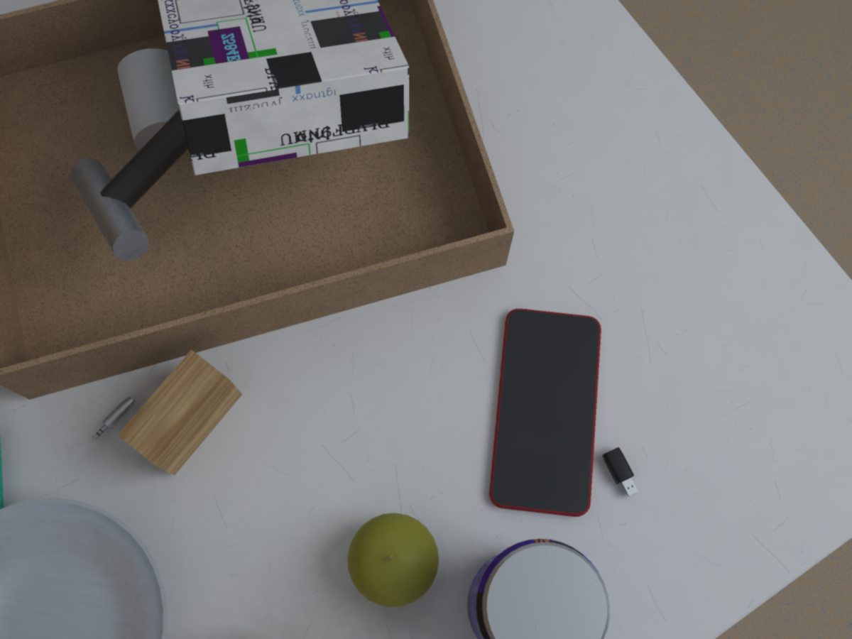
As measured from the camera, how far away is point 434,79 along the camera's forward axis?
0.824 metres

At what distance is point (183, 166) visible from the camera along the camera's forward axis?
0.798 meters

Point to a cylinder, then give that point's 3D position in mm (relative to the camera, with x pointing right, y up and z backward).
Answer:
[148, 92], at (-227, 186, -761)

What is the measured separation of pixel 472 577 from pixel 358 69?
38.0 cm

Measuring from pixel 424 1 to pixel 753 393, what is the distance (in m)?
0.420

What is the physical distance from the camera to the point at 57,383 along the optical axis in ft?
2.377

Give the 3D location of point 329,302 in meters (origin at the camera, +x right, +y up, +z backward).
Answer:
(-0.077, 0.013, -0.734)

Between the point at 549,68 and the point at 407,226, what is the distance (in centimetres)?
19.8

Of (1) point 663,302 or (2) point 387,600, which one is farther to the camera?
(1) point 663,302

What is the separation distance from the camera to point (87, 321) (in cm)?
75.8

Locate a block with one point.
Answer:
(181, 413)

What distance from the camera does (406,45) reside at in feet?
2.735

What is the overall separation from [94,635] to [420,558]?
25.2 cm

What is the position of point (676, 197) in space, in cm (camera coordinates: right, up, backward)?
(21.5, 10.5, -79.5)

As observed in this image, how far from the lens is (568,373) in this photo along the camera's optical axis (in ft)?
2.432

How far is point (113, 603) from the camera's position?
69.3 cm

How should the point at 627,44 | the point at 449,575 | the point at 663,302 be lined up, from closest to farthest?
the point at 449,575 < the point at 663,302 < the point at 627,44

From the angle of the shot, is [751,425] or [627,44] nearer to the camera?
[751,425]

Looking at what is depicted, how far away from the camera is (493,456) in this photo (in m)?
0.723
